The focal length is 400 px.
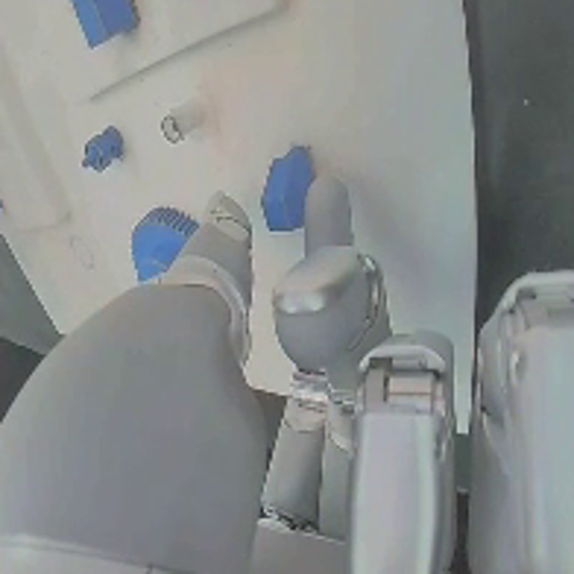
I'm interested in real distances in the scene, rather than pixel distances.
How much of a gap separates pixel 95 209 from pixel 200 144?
99mm

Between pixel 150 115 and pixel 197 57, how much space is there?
0.037 metres

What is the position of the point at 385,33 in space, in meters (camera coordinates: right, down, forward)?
(0.030, -0.060, 0.108)

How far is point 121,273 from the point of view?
243 mm

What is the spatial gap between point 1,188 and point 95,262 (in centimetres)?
8.8

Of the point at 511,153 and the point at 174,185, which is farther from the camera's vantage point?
the point at 174,185

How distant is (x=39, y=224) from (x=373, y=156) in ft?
0.741

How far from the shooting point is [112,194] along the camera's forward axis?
0.666 feet

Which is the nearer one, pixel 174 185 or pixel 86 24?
pixel 86 24

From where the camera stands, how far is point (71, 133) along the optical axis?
0.191 m

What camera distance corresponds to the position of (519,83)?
102mm

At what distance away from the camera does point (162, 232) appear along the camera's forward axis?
0.580 ft

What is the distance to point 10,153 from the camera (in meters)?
0.209

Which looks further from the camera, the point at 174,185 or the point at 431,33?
the point at 174,185

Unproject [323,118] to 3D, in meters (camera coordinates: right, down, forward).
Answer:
(0.013, -0.046, 0.131)

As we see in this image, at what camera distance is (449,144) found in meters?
0.117

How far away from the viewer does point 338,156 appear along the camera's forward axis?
0.447 ft

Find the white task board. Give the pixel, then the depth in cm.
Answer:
(288, 33), 12.0 cm
